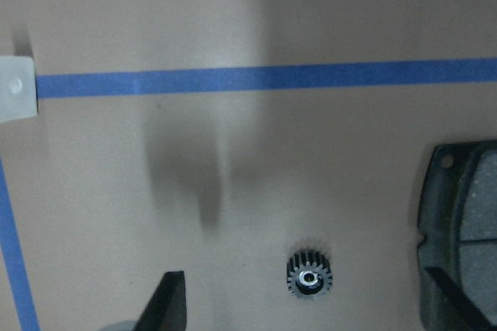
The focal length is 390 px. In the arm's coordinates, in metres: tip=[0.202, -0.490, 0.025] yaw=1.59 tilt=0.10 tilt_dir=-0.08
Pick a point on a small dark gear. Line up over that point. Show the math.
Small dark gear: at (310, 277)
Going straight down, the gripper lands at: (297, 245)
Offset right in the image ≈ 0.006 m
Offset up in the image ≈ -0.015 m
Image right, in the arm's axes = (cos(yaw), sin(yaw)) = (cos(1.59), sin(1.59)) = (-0.019, 1.000)
Image up, in the arm's axes = (-sin(yaw), cos(yaw)) = (-1.000, -0.019)
Move = offset right * image right + offset up * image up = 0.006 * (-0.019, 1.000) + (-0.015) * (-1.000, -0.019) = (0.015, 0.006) m
Goal = tip + move = (0.202, -0.490) + (0.015, 0.006) = (0.217, -0.484) m
Distance to move = sqrt(0.015^2 + 0.006^2) = 0.016 m
Lined up to begin with (within 0.02 m)? 0.016 < 0.02, so yes
